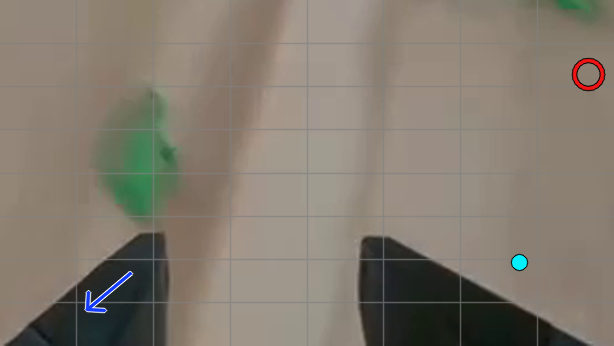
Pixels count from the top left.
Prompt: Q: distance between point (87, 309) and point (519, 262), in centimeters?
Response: around 20 centimeters

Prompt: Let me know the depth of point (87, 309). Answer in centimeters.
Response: around 8 centimeters

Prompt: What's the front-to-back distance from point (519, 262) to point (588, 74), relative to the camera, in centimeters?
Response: around 5 centimeters

